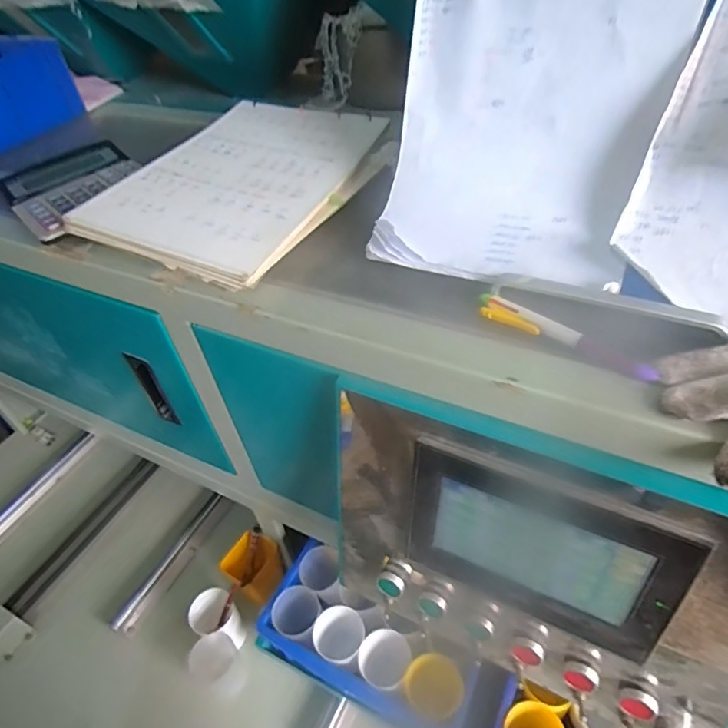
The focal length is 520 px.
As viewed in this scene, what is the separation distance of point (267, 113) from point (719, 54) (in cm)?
48.4

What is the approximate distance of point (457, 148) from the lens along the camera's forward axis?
17.97 inches

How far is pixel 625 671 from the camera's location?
0.425 meters

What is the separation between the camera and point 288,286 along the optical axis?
0.467m

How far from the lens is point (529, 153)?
436mm

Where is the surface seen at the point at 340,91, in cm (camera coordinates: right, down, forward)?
(-3.3, -38.9, 73.7)

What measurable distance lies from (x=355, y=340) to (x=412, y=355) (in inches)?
1.83

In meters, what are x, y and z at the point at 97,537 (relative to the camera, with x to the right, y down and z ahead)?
(-0.481, 0.313, 0.935)

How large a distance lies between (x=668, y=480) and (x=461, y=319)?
177 mm

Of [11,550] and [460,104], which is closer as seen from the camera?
[460,104]

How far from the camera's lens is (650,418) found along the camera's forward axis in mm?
317

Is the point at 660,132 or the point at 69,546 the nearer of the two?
the point at 660,132

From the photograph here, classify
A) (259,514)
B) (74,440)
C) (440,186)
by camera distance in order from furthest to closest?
(74,440), (259,514), (440,186)

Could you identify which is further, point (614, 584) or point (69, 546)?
point (69, 546)

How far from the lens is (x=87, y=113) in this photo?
0.904 m

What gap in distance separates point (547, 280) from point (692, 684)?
0.326 metres

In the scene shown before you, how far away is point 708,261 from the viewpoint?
1.211ft

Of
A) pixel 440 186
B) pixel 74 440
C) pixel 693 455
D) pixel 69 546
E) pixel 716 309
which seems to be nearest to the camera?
pixel 693 455

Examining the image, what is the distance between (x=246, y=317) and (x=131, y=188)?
0.221 m

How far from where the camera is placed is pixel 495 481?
0.388 metres

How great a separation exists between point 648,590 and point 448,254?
290 mm

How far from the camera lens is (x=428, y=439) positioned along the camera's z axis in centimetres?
39.8

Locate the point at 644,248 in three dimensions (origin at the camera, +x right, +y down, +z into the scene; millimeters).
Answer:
(211, -87, 389)
